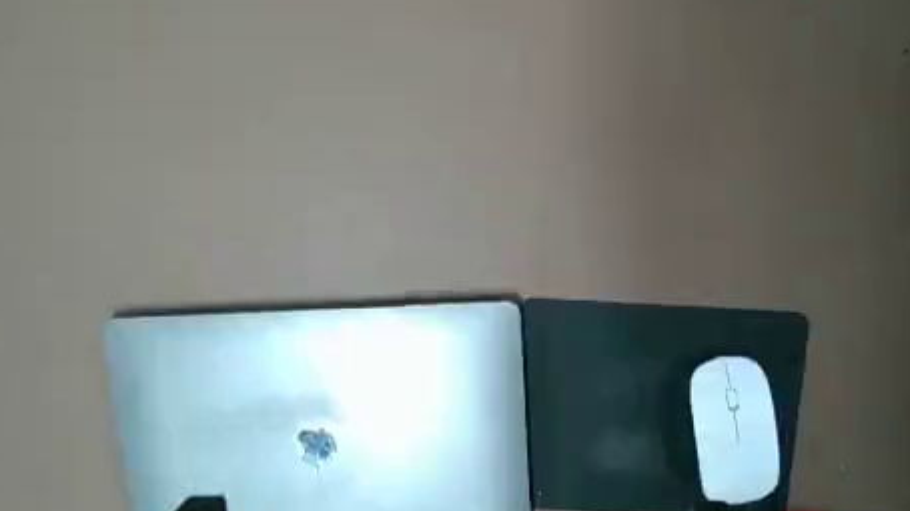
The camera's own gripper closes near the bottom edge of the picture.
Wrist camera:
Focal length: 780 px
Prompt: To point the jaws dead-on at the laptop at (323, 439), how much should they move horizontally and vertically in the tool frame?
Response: 0.131 meters left, 0.137 meters down

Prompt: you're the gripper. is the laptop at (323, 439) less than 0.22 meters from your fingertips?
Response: nope

